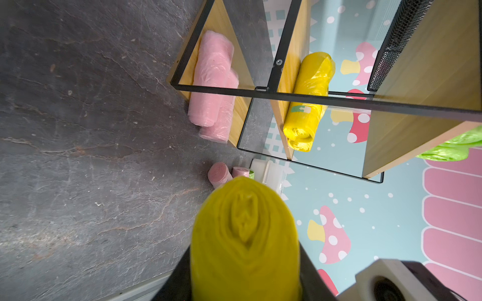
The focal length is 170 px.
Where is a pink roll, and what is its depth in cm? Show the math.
Pixel: (220, 176)
Opposite edges: (208, 179), (228, 168)
Apparent size = sqrt((228 - 208)^2 + (179 - 168)^2) = 23 px
True size: about 5.2 cm
Depth = focal length * true size / apparent size = 170 * 5.2 / 23 = 38.4 cm
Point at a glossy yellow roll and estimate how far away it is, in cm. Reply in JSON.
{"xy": [245, 245], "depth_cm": 6.4}
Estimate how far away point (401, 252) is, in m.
0.595
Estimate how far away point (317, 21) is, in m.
0.552
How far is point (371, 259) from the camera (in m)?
0.612
